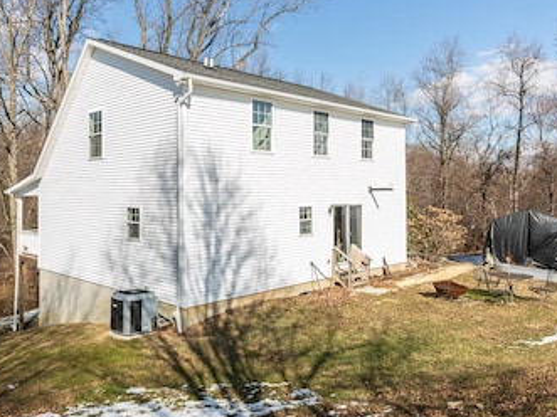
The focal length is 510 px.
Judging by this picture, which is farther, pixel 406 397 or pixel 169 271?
pixel 169 271

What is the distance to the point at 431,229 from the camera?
22.1 meters

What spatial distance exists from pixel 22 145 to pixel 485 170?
30321 millimetres

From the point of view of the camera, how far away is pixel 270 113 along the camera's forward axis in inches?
540

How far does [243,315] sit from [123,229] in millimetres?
3867

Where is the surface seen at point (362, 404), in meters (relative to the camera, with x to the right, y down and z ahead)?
(1.06, 2.59, 7.20)

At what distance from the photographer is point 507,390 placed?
728cm

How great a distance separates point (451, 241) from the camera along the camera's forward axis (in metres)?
21.7

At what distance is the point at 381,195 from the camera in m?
18.1

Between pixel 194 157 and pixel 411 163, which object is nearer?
pixel 194 157

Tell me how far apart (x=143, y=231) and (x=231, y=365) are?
14.9ft

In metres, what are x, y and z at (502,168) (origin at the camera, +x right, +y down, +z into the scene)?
(15.06, -2.85, 37.53)

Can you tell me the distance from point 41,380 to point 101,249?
526cm

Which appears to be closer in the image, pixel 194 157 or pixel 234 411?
pixel 234 411

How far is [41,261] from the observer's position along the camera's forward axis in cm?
1695

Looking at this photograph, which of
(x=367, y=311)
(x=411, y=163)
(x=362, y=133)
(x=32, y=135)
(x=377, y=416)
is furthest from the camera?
(x=411, y=163)

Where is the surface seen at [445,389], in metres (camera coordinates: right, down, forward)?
(2.22, 2.46, 7.60)

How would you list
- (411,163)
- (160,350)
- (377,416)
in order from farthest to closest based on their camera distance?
1. (411,163)
2. (160,350)
3. (377,416)

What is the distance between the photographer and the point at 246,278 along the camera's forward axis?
1309cm

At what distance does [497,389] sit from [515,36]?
29163 mm

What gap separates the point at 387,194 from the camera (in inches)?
725

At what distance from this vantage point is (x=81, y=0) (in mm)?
22875

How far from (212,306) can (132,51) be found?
729 cm
